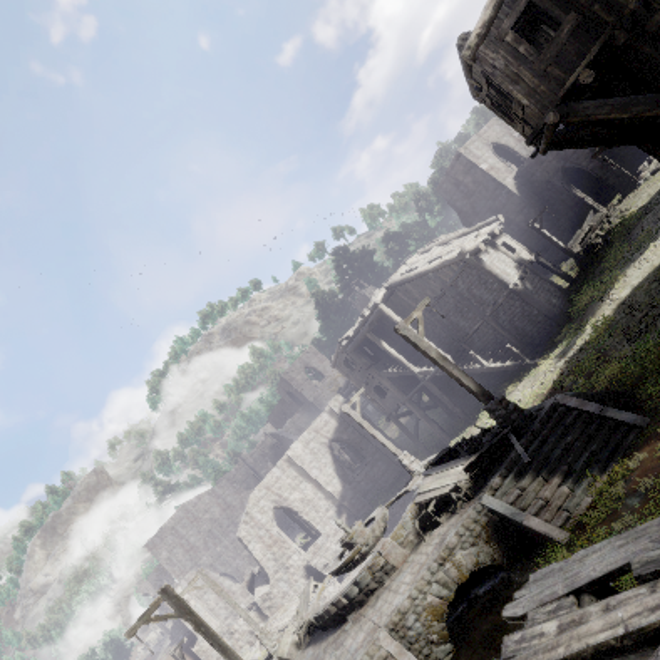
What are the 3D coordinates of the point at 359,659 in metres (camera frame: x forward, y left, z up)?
(12.15, -0.69, -7.88)

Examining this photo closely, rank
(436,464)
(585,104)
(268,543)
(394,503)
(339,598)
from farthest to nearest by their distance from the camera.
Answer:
1. (268,543)
2. (394,503)
3. (436,464)
4. (339,598)
5. (585,104)

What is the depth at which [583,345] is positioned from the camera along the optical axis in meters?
25.0

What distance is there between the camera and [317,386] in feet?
222

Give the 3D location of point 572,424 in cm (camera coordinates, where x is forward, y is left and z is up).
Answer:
(1474, -638, -261)

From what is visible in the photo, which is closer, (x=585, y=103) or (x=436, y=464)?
(x=585, y=103)

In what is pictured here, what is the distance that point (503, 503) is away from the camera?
13653mm

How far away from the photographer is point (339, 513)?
127 ft

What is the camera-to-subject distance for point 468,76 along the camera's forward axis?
54.9ft

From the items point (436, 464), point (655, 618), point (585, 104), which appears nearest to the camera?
point (655, 618)

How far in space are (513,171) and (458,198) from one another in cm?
440

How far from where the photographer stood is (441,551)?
13357 millimetres

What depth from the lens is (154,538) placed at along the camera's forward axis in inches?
2118

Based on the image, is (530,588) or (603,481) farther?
(603,481)

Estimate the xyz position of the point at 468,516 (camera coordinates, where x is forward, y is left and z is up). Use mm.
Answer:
(13800, -3533, -4881)

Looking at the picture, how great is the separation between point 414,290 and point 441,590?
23.6m

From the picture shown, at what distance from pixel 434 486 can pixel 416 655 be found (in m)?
5.16

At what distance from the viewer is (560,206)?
4238cm

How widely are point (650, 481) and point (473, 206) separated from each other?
36.8m

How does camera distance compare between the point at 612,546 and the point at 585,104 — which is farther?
the point at 585,104

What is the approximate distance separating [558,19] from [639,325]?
37.5ft

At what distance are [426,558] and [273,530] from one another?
1003 inches

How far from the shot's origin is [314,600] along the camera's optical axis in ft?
61.2
